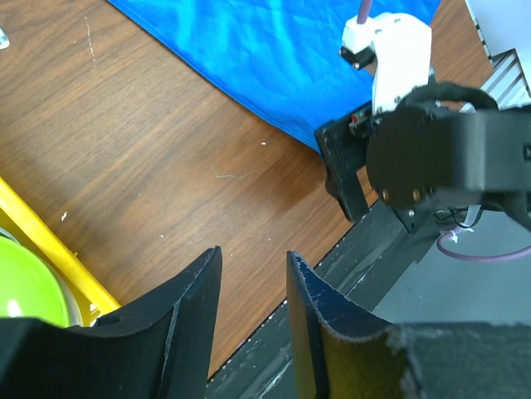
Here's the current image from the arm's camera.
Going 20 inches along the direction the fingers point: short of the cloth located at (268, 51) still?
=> nope
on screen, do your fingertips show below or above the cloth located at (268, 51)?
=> below
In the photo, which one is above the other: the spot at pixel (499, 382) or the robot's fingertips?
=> the robot's fingertips
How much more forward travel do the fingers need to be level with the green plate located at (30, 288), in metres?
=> 0.024 metres
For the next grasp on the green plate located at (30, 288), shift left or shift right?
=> left
